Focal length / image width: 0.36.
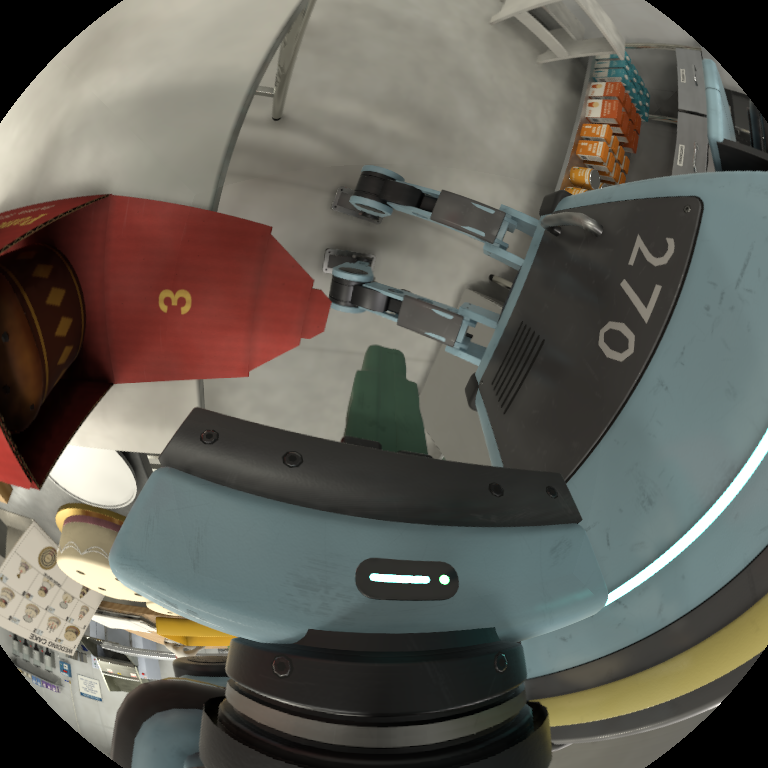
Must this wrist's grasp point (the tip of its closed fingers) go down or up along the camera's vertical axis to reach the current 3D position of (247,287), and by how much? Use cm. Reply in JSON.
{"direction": "up", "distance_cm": 4.8}

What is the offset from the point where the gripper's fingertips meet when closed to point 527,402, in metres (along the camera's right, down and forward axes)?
(0.133, 0.029, 0.083)

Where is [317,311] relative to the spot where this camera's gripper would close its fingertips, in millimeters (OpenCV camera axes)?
(-44, -37, 28)

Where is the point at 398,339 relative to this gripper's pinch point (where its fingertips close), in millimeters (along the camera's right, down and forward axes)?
(67, -193, 1119)

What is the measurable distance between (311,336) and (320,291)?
3.3 centimetres

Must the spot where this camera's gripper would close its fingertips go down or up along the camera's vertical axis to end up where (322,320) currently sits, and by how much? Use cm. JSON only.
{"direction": "up", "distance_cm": 3.2}

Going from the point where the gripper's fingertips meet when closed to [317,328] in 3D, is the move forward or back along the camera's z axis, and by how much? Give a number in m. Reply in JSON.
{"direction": "forward", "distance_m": 0.035}

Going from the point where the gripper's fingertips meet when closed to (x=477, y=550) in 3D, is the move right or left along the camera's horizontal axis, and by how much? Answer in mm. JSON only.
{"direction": "right", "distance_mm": 20}

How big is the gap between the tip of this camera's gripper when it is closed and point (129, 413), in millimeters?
205

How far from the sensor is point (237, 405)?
3.711ft

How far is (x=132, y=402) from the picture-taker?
0.507 ft

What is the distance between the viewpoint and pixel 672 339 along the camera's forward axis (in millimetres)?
90

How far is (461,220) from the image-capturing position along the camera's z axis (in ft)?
1.387

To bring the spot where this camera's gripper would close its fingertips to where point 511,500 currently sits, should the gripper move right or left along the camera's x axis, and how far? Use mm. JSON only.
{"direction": "right", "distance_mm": 33}

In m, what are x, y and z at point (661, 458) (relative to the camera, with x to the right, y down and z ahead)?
(0.133, 0.036, 0.083)

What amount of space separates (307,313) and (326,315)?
13 mm

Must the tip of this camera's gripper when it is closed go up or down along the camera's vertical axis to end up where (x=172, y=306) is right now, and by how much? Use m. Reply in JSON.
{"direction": "up", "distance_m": 0.037}

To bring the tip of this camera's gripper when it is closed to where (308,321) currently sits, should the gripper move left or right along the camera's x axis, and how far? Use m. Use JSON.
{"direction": "left", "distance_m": 0.050}

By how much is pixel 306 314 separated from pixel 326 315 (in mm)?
14

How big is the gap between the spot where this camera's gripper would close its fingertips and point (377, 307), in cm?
43.7
